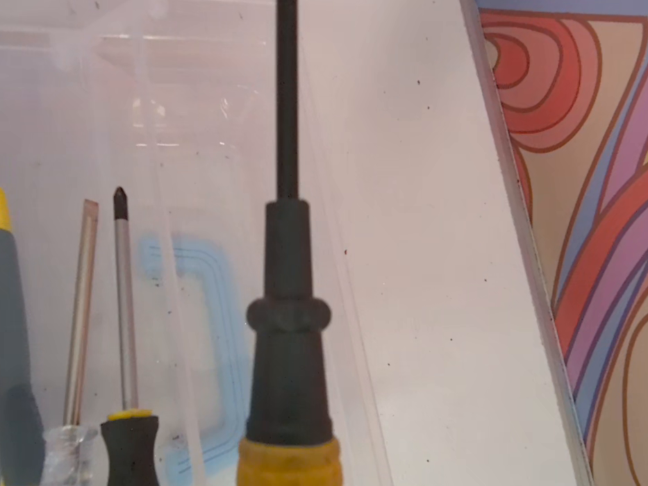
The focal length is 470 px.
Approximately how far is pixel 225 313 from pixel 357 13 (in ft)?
0.838

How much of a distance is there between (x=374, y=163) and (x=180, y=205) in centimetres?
14.7

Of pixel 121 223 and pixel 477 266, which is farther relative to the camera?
pixel 477 266

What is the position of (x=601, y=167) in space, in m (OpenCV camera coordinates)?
(0.220, -0.055, 0.401)

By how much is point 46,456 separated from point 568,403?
42.6 centimetres

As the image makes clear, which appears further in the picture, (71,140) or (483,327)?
(483,327)

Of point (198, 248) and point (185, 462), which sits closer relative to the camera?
point (185, 462)

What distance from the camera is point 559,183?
43.7 cm

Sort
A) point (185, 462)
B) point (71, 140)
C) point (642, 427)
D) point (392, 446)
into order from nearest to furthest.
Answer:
1. point (185, 462)
2. point (71, 140)
3. point (392, 446)
4. point (642, 427)

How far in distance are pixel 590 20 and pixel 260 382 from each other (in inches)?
17.22

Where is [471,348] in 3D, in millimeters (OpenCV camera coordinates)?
(104, 73, 343)

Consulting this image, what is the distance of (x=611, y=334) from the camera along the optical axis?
39.5cm

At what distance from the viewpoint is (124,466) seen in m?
0.132

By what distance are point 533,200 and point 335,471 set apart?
0.434 meters

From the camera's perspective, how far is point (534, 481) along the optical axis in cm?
33.1

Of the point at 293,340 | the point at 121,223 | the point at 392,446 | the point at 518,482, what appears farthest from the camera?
the point at 518,482

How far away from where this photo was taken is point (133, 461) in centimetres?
13.3

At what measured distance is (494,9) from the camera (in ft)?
1.658

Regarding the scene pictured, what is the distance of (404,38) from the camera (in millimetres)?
404

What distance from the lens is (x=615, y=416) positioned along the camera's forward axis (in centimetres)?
39.0

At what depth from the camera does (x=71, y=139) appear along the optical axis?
0.275 meters

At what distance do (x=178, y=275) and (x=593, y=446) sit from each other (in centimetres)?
37.5

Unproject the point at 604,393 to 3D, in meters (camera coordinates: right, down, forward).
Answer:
(0.230, 0.119, 0.400)
